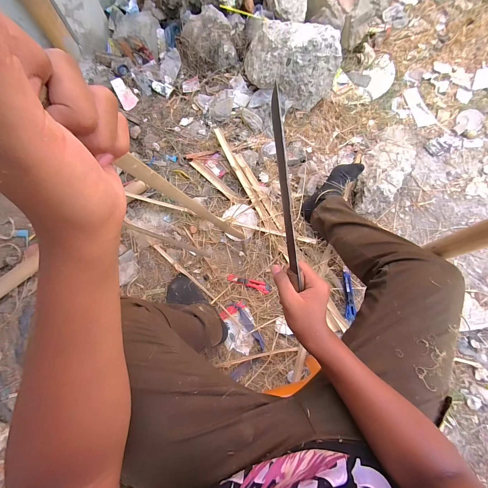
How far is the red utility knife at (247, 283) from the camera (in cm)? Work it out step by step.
Edges: (227, 274), (270, 290)
Real size across the line of sight ≈ 14.7 cm
Size in the image = √((270 − 227)² + (290 − 274)²) = 46 px
Focal length ≈ 230 px
Depth = focal length × real size ÷ size in the image = 230 × 14.7 ÷ 46 = 73.5 cm
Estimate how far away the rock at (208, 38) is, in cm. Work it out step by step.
Edges: (204, 5), (204, 73)
Real size across the line of sight ≈ 28.3 cm
Size in the image = 73 − 5 = 68 px
Depth = focal length × real size ÷ size in the image = 230 × 28.3 ÷ 68 = 95.7 cm
